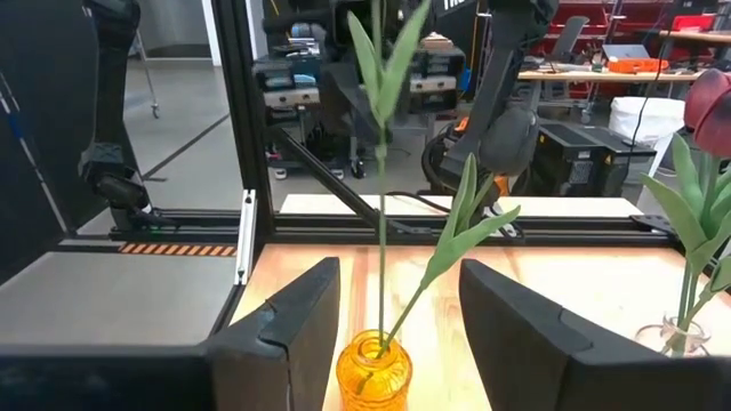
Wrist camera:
[request] Where does the dark maroon tulip at (712, 83) sit, left or right, with respect to the gripper? Tell me briefly.
[reply] My answer: right.
[request] What move in the plane at right angles to the fingers makes the tool tip face the yellow vase head-on, in metres? Tell me briefly.
[reply] About 0.01 meters left and 0.20 meters down.
[request] So how far away from us is the yellow vase in this picture, in metres? Tell me briefly.
[reply] I'd estimate 0.32 meters.
[request] Tell me the distance from the viewpoint to the dark maroon tulip at (712, 83). Answer in metres. Tell me briefly.
[reply] 0.27 meters, roughly.
[request] From the wrist camera's point of view, how high or low is the dark maroon tulip at (712, 83) relative to the gripper's aim, in metres? Tell me briefly.
[reply] 0.05 meters up in the tool frame.
